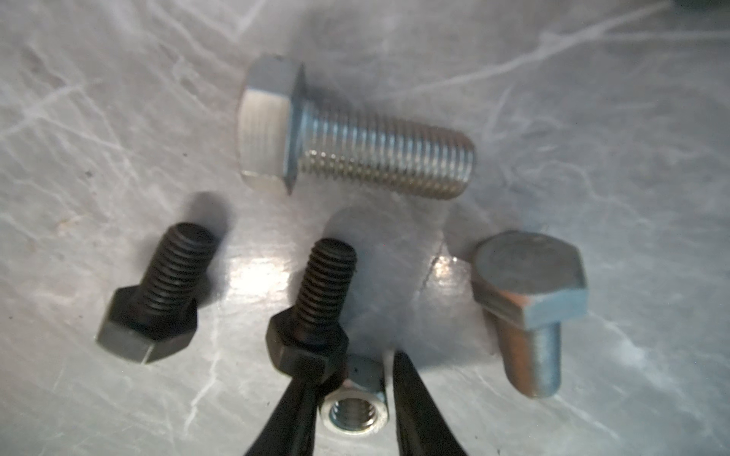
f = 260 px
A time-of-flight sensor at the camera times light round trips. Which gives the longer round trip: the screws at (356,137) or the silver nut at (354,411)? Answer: the silver nut
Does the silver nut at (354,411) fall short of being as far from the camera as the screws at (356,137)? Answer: no
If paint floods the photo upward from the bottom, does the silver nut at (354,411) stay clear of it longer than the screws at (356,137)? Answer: no
